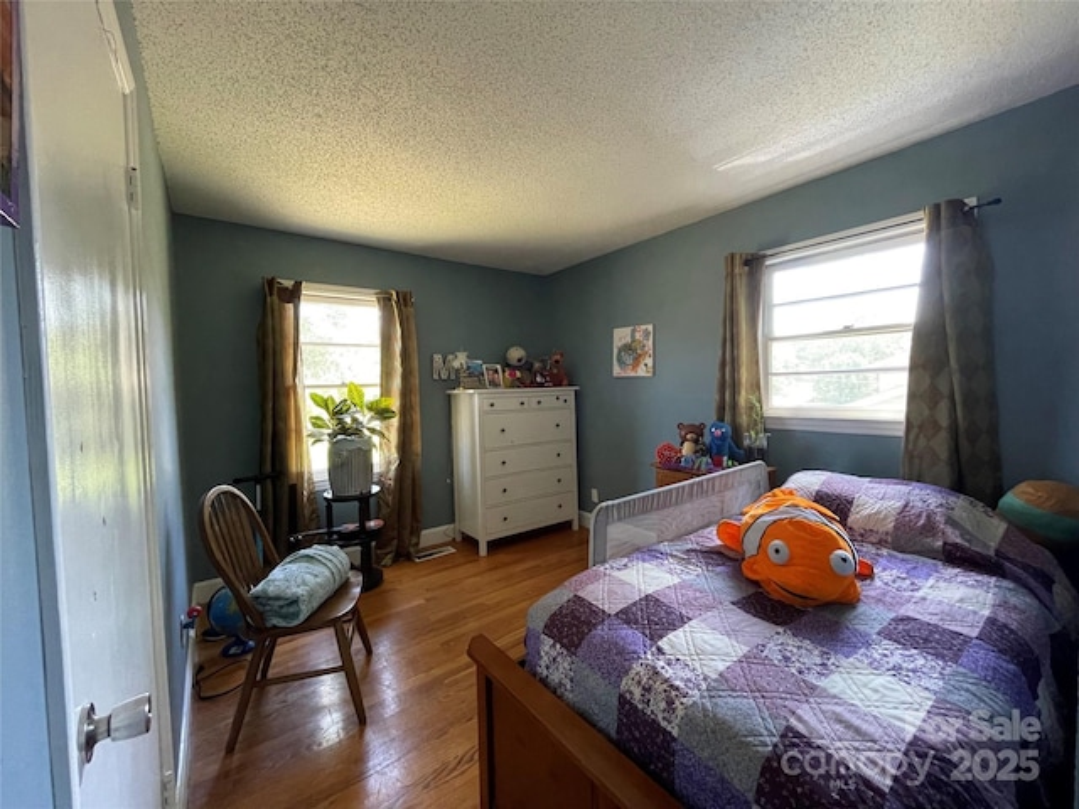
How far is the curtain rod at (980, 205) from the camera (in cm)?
187.8
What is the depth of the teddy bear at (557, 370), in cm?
399.6
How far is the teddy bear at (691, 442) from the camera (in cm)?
278.9
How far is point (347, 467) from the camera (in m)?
2.740
